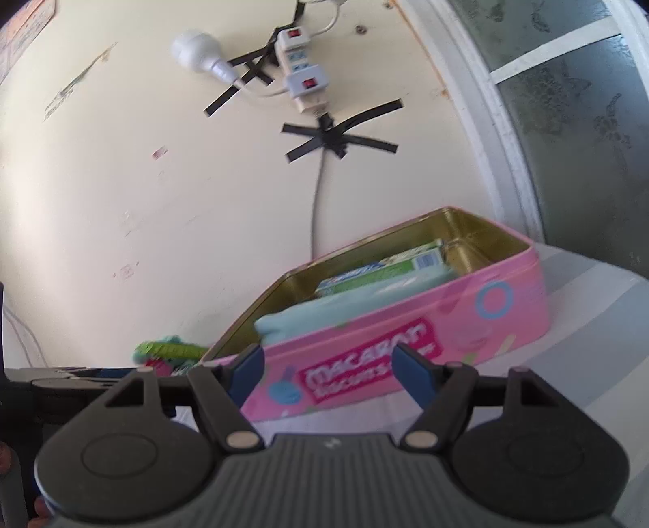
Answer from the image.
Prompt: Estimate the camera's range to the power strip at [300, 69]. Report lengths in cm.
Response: 41.8 cm, roughly.

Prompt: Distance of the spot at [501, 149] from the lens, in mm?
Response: 463 mm, roughly.

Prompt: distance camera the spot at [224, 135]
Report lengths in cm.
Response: Maybe 48.2 cm.

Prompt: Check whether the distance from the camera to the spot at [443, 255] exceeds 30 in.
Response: No.

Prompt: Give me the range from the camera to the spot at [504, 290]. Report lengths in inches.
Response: Somewhere near 7.2 in.

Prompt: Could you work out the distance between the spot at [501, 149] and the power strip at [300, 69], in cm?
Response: Somewhere around 38.8 cm.

